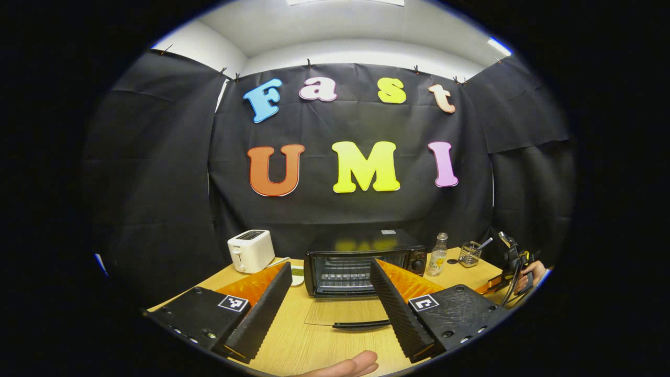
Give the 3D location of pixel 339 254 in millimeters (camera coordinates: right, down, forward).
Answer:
(17, 179, 387)

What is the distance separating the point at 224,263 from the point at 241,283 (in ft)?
3.13

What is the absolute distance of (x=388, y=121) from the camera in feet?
2.64

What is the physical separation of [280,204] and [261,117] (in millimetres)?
567

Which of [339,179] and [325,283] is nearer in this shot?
[325,283]

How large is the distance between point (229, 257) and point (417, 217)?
1.09 m

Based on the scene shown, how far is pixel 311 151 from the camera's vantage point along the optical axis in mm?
818

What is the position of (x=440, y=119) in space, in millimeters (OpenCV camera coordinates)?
(616, -466, 731)

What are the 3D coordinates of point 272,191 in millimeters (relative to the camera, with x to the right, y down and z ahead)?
(-301, 1, 799)

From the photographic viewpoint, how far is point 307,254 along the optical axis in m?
0.39

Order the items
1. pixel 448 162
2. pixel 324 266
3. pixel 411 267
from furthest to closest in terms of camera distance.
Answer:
pixel 448 162, pixel 324 266, pixel 411 267

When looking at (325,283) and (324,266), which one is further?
(324,266)

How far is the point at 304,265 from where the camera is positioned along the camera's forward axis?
0.39 meters

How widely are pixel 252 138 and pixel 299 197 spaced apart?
45.3 centimetres

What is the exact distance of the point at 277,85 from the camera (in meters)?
0.79

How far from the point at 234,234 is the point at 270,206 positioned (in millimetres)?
313

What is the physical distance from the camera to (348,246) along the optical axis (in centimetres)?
43.6

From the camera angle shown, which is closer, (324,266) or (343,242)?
(343,242)

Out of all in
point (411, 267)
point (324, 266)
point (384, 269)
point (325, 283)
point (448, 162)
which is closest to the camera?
point (384, 269)

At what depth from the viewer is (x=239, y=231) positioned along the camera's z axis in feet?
2.62

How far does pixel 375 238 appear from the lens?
19.15 inches

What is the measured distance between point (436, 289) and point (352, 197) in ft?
2.42

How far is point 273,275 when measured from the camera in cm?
10.9
